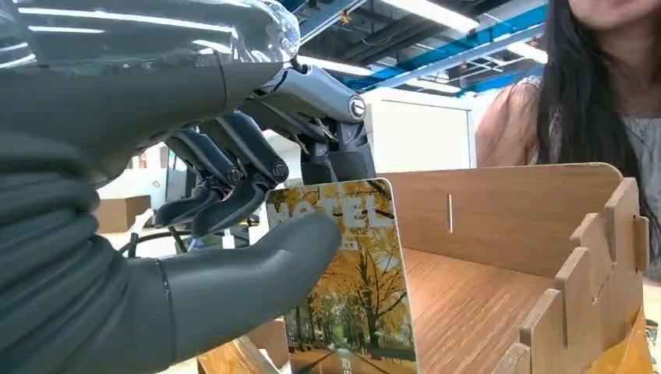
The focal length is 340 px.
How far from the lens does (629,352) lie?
0.126 meters

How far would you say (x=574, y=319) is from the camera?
0.356 ft

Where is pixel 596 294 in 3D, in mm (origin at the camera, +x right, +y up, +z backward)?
(93, -38, -117)

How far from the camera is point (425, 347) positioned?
6.38 inches

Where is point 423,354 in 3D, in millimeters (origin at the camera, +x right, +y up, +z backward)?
(42, -79, -158)

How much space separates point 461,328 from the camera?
16.5 centimetres

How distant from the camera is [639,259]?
13.6 cm

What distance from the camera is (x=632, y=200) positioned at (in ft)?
0.448

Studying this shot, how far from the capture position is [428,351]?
159 millimetres

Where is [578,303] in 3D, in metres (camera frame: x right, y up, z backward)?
(0.081, -0.038, -0.110)

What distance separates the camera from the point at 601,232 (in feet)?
0.402

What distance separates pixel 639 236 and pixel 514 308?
6.1cm

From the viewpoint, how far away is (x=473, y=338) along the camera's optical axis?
158 mm
